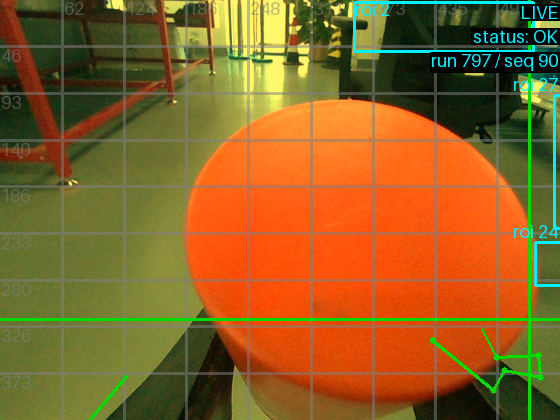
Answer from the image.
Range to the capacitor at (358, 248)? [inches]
Roughly 2.6 inches.
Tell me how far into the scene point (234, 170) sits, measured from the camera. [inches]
Around 2.9 inches.
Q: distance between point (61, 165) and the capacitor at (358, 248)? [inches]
About 62.4 inches.
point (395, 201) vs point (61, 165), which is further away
point (61, 165)
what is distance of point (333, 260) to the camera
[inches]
I'd say 2.6 inches.
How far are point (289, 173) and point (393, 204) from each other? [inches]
0.9 inches
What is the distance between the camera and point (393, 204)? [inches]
The depth is 2.8 inches.
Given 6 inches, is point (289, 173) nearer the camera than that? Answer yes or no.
yes
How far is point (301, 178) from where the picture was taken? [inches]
That's 2.9 inches.
